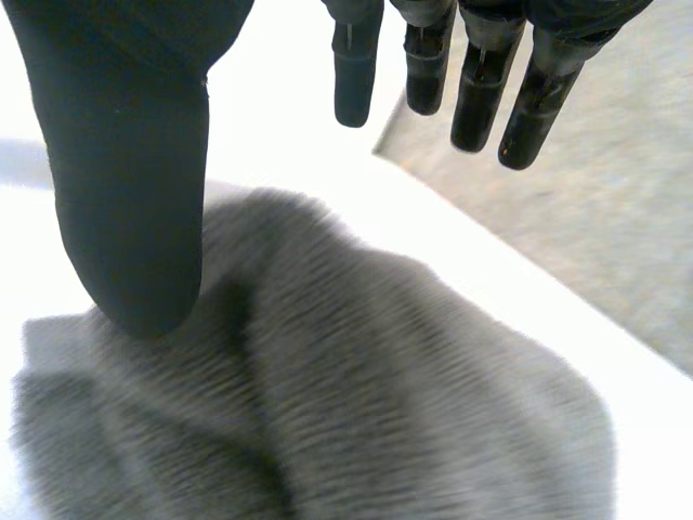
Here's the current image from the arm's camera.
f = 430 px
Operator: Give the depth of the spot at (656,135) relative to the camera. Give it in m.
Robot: It's 0.569 m away.
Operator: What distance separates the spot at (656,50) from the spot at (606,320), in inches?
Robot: My estimate is 14.6 in.
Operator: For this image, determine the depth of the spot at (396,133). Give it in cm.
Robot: About 89.0 cm.
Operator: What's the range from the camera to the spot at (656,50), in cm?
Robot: Somewhere near 57.0 cm.
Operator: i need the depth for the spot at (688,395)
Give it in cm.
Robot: I'd estimate 48.3 cm.
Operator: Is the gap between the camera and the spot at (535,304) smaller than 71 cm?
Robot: yes
